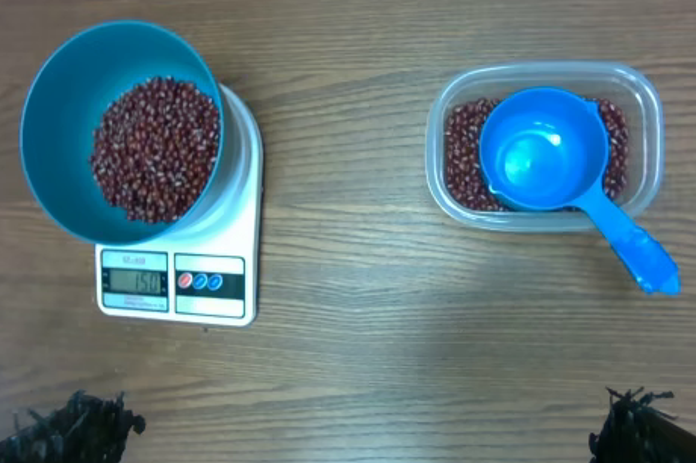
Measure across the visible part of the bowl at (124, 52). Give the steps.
True size ≈ 16.8 cm
Opposite edges: (123, 21), (123, 244)
Size in the image = 244 - 21 = 223 px
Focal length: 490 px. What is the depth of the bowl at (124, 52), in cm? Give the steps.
Depth = focal length · true size / size in the image = 490 · 16.8 / 223 = 36.9 cm
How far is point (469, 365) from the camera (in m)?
0.419
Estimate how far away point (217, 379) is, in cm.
45.2
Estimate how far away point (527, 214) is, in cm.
34.8
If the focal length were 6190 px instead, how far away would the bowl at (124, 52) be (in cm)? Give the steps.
Depth = focal length · true size / size in the image = 6190 · 16.8 / 223 = 466.3 cm
